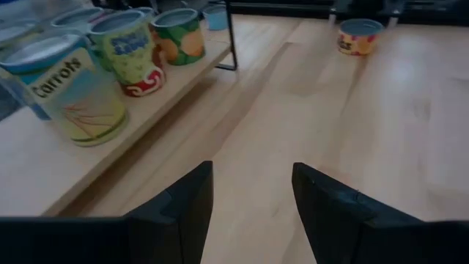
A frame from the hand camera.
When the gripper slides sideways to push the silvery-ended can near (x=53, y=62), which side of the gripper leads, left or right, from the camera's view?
Left
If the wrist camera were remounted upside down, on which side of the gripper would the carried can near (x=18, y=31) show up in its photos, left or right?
Right
